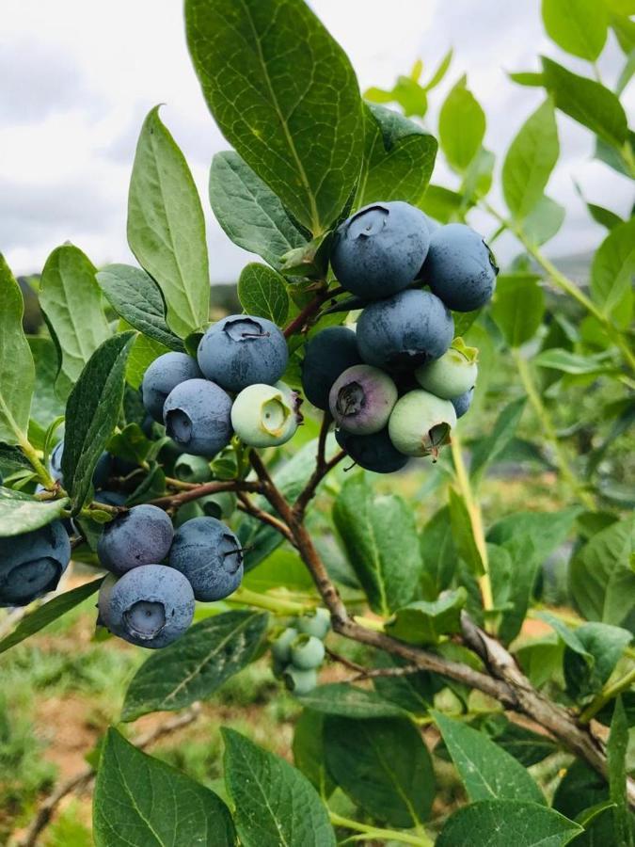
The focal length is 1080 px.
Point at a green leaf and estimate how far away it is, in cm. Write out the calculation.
Pixel: (169, 227)
Edges: (149, 114), (188, 332)
Span in the image = √((188 − 149)² + (332 − 114)²) = 221 px
Physical span ≈ 3.9 cm
Distance from the camera = focal length × physical span ÷ span in the image = 1080 × 3.9 ÷ 221 = 19.1 cm
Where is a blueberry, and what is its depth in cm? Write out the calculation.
Pixel: (380, 248)
Edges: (342, 285), (420, 211)
Span in the image = √((420 − 342)² + (285 − 211)²) = 108 px
Physical span ≈ 1.7 cm
Distance from the camera = focal length × physical span ÷ span in the image = 1080 × 1.7 ÷ 108 = 17.0 cm
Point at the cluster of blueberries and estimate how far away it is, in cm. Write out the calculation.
Pixel: (400, 335)
Edges: (375, 471), (420, 211)
Span in the image = √((420 − 375)² + (471 − 211)²) = 264 px
Physical span ≈ 4.2 cm
Distance from the camera = focal length × physical span ÷ span in the image = 1080 × 4.2 ÷ 264 = 17.2 cm
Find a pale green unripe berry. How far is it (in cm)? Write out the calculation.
Pixel: (265, 415)
Edges: (231, 424), (298, 405)
Span in the image = √((298 − 231)² + (424 − 405)²) = 70 px
Physical span ≈ 1.1 cm
Distance from the camera = focal length × physical span ÷ span in the image = 1080 × 1.1 ÷ 70 = 17.0 cm
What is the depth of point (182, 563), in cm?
18.8
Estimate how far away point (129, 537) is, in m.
0.182
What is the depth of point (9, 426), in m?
0.189
